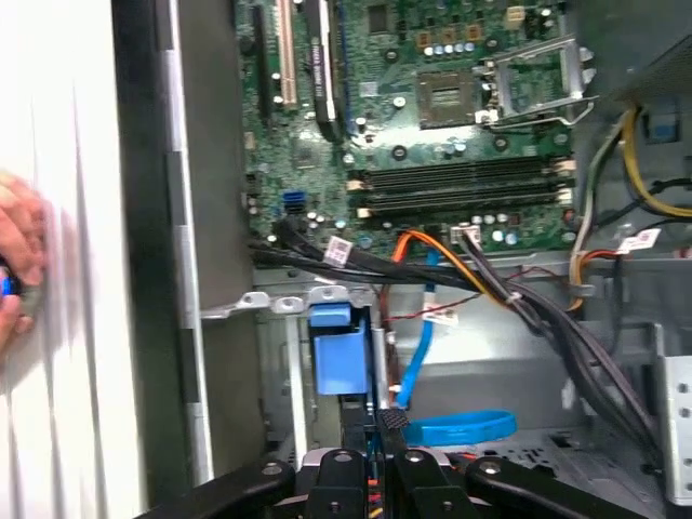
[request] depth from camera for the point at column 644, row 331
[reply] 23.8 centimetres
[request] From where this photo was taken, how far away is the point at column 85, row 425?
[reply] 36.8 centimetres
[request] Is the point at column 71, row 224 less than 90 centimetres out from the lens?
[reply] yes
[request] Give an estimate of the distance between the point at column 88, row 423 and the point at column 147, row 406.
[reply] 24.8 centimetres
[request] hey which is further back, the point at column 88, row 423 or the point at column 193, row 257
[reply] the point at column 88, row 423
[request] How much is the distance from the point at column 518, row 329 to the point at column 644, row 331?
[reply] 10.2 centimetres
